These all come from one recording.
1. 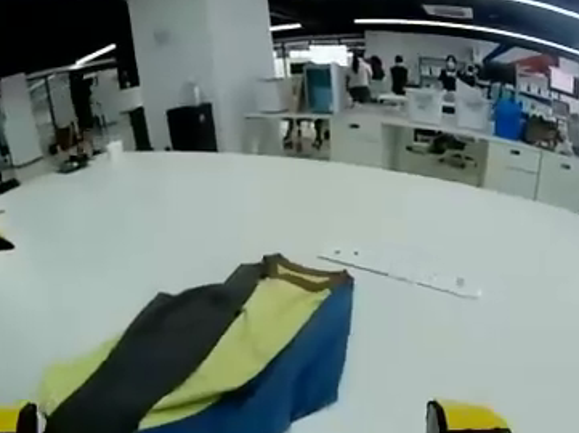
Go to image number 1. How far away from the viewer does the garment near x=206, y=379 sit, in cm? 33.7 cm.
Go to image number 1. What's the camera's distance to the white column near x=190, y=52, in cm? 274.9 cm.
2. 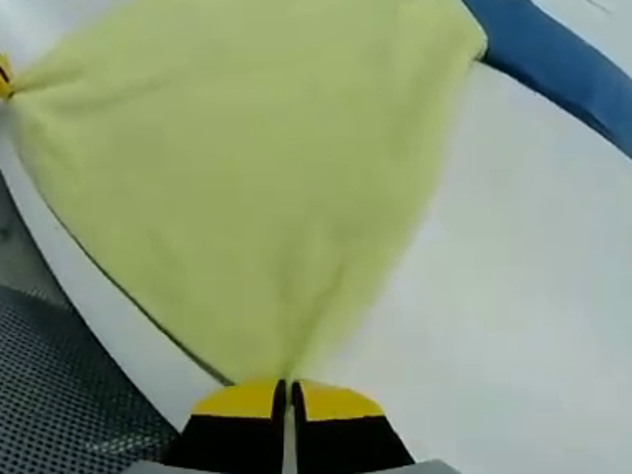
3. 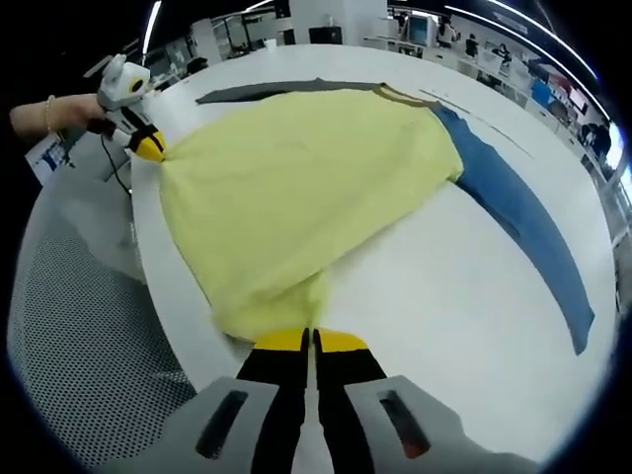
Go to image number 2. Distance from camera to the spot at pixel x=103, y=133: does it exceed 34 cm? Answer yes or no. No.
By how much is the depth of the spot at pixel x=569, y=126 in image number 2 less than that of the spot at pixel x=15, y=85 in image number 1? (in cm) 420.4 cm.
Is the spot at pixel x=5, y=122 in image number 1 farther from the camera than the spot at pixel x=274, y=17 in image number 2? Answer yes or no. Yes.
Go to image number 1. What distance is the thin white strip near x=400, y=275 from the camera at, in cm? 54.3 cm.
